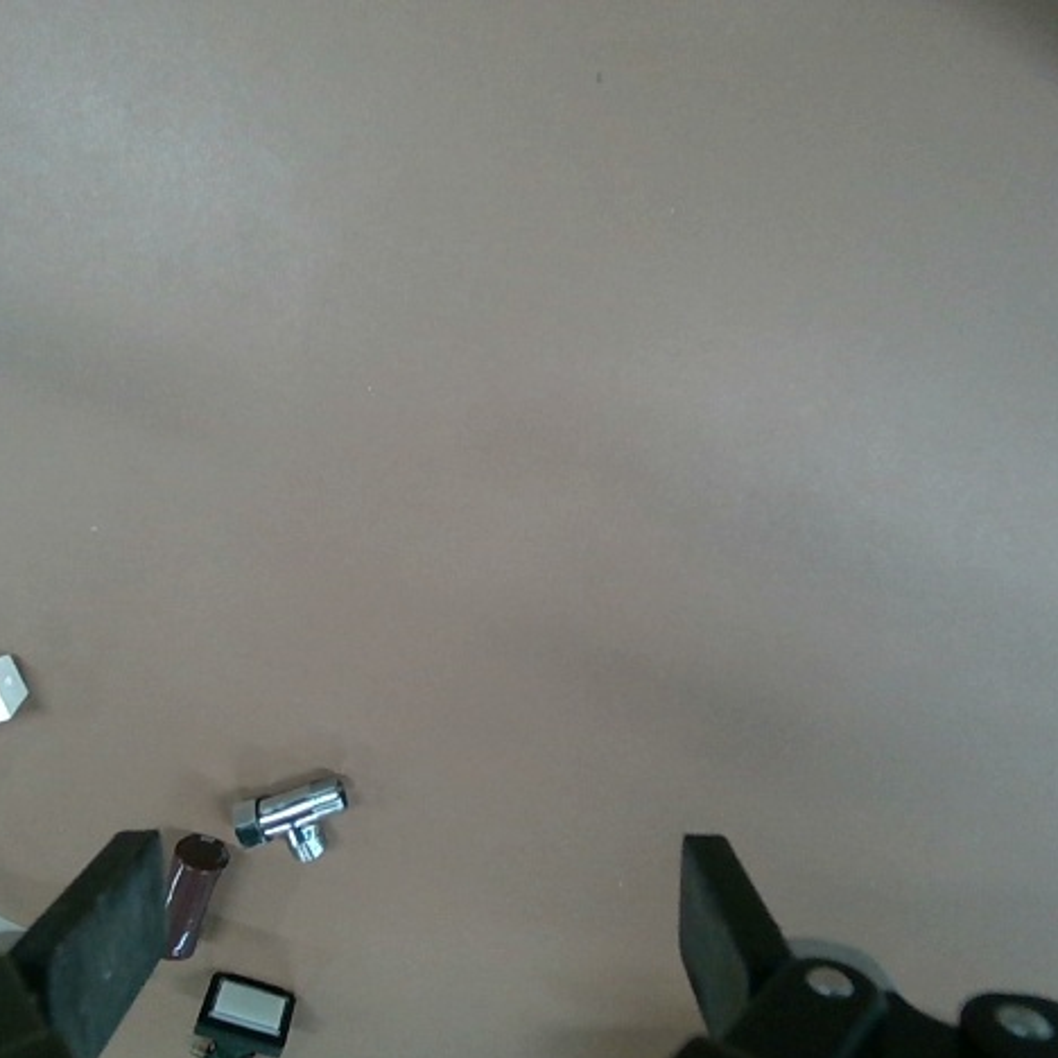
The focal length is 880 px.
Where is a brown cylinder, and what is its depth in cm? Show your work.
Pixel: (202, 857)
Endpoints: (165, 948), (207, 838)
Size in the image = sqrt((207 - 165)^2 + (948 - 838)^2) = 118 px
True size: about 6.0 cm
Distance = focal length * true size / size in the image = 880 * 6.0 / 118 = 44.7 cm
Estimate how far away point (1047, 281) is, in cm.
41.6
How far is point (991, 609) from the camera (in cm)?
45.9
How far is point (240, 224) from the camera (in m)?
0.40
